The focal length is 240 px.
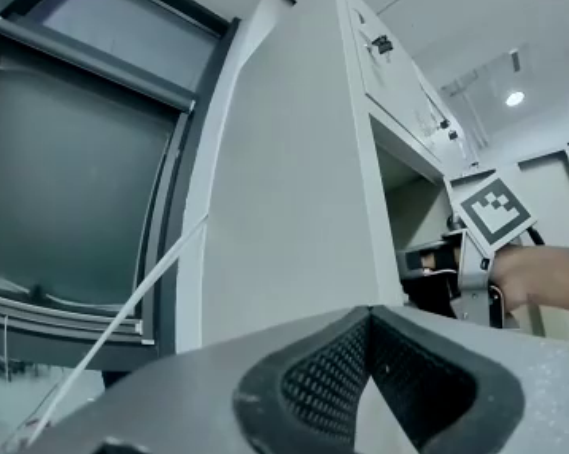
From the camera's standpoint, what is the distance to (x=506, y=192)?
0.522 feet

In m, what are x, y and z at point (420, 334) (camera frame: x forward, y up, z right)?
(0.072, -0.039, 0.044)

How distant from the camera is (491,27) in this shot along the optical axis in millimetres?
968

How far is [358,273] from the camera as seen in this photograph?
7.16 inches

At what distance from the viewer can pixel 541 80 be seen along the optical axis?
2.090 m

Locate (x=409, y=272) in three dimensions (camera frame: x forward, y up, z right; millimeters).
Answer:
(229, -52, 127)

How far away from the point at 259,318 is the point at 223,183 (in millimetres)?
299

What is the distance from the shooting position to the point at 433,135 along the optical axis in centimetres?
40.4

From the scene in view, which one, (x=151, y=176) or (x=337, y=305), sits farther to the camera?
(x=151, y=176)

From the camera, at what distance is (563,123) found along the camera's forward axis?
2.334 m

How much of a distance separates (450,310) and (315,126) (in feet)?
0.905

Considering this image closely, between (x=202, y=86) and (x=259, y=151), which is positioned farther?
(x=202, y=86)

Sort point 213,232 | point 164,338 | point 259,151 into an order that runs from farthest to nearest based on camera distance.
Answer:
point 164,338 → point 213,232 → point 259,151

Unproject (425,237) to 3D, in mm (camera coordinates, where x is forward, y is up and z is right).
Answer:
(413, -27, 268)

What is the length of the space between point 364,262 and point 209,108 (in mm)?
943

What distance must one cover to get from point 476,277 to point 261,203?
0.894 ft

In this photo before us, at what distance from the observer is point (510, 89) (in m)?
2.630

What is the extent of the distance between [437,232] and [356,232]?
0.303 metres

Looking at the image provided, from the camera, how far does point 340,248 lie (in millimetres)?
201

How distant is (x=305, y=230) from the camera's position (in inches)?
9.65

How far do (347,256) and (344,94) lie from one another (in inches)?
6.93

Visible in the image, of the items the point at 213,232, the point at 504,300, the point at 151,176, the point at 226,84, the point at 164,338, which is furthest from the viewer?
the point at 151,176

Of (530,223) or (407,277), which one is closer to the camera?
(530,223)
